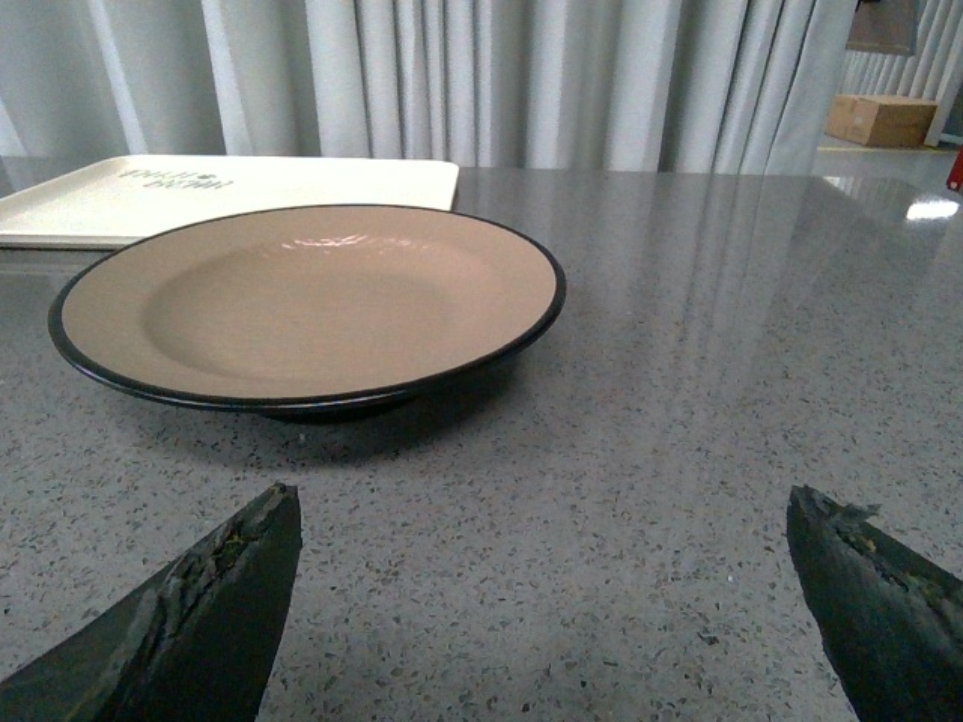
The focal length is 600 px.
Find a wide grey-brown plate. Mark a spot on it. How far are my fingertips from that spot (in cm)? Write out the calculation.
Where the fingertips would meet: pixel (529, 502), depth ≈ 10.0 cm
Wide grey-brown plate: pixel (318, 294), depth ≈ 33.0 cm
Forward = object depth - fingertip depth = 33.0 - 10.0 = 23.0 cm
Right of the fingertips ≈ -9.8 cm
Down from the fingertips ≈ -6.3 cm
Total distance = √(forward² + right² + down²) = √(23.0² + (-9.8)² + (-6.3)²) = 25.8 cm
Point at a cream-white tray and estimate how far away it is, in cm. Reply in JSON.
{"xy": [91, 211], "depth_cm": 53.3}
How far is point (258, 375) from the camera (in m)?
0.27
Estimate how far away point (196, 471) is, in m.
0.23
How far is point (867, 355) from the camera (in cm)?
32.4
